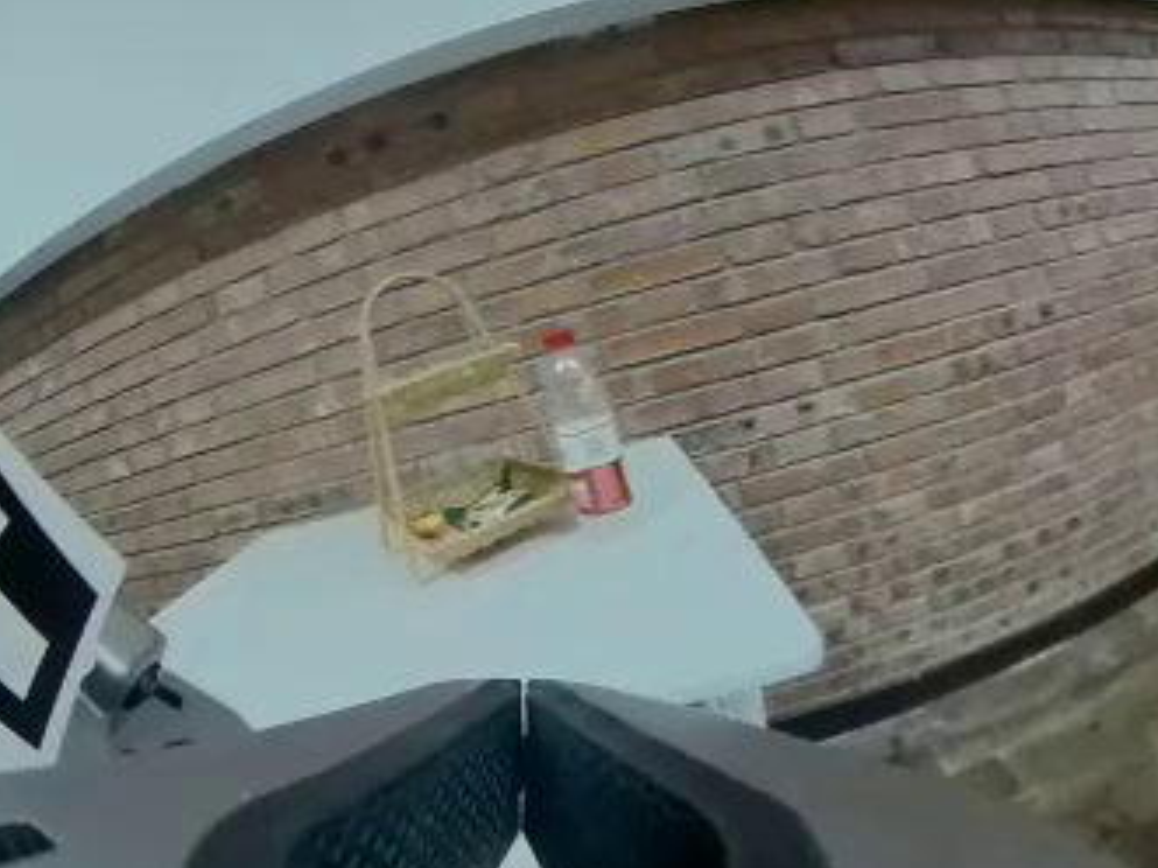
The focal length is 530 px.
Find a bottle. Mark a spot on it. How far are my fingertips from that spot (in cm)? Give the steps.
Where the fingertips would meet: at (490, 674), depth ≈ 10.7 cm
Bottle: at (582, 421), depth ≈ 52.6 cm
Ahead = object depth - fingertip depth = 52.6 - 10.7 = 41.9 cm
Right of the fingertips ≈ 6.7 cm
Down from the fingertips ≈ -5.7 cm
Distance = √(ahead² + right² + down²) = √(41.9² + 6.7² + (-5.7)²) = 42.8 cm
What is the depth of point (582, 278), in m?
0.85
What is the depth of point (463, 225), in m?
0.85
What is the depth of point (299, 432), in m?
0.95
